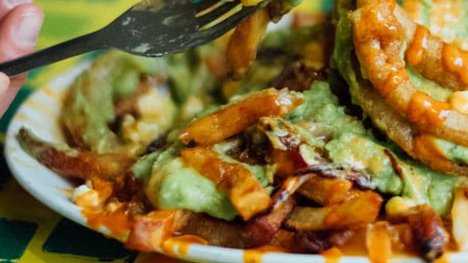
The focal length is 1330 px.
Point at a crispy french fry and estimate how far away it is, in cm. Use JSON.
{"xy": [239, 116], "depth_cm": 50.8}
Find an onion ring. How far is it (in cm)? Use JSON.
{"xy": [390, 41], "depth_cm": 50.5}
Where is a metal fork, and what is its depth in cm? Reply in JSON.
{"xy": [149, 30], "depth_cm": 52.9}
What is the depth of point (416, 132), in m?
0.496
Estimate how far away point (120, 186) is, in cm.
50.9
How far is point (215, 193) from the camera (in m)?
0.484
